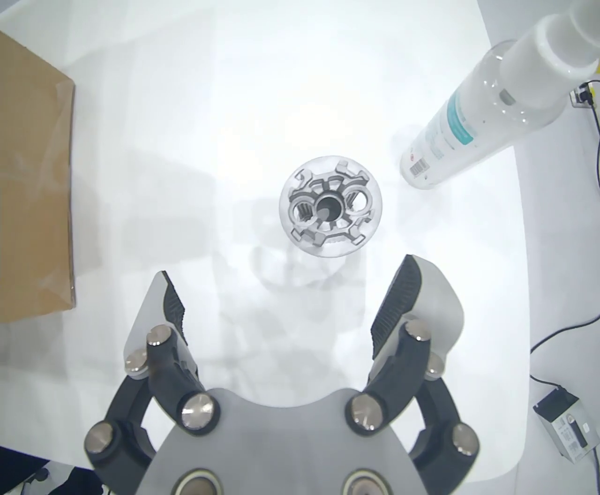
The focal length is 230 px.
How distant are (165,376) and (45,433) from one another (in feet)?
1.086

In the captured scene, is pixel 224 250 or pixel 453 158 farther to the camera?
pixel 224 250

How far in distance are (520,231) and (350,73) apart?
0.188m

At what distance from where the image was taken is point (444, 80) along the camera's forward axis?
0.553 feet

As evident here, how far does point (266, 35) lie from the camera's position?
187 mm

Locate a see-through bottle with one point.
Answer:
(468, 123)

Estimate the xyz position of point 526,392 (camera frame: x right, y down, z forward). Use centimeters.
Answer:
(19.7, 11.1, 17.1)

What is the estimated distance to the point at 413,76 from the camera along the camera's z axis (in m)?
0.172

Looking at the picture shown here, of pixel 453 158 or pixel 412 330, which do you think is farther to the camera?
pixel 453 158

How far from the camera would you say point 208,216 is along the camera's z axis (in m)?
0.202

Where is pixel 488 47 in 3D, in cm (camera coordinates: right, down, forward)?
(16.7, -17.4, 16.2)

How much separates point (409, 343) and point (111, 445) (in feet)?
0.302

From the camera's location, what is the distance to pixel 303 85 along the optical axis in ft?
0.607

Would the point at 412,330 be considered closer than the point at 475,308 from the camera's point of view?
Yes

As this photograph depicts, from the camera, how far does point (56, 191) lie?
0.683ft

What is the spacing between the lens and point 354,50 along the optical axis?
0.582 ft

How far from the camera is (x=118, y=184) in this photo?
213mm

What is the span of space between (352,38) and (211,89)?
0.429 ft
